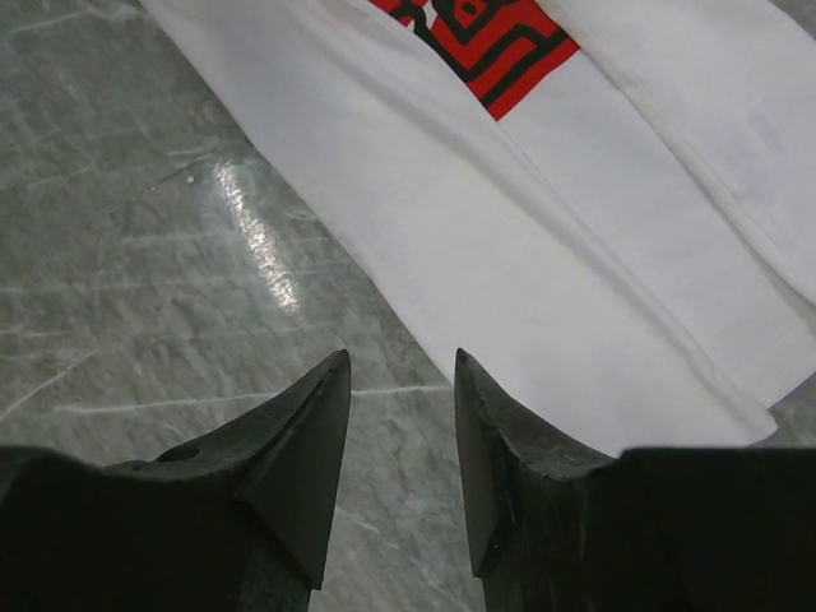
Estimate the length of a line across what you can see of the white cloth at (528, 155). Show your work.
Real size ≈ 17.8 cm
Endpoints: (377, 285), (612, 84)
Size in pixels = √((612 − 377)² + (285 − 84)²) = 309 px
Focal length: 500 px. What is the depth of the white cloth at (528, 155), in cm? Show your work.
Depth = focal length × real size / size in pixels = 500 × 17.8 / 309 = 28.8 cm
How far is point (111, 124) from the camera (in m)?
0.322
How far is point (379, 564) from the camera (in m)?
0.298
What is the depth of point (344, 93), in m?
0.303
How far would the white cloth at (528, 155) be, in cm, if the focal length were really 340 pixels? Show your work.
Depth = focal length × real size / size in pixels = 340 × 17.8 / 309 = 19.6 cm
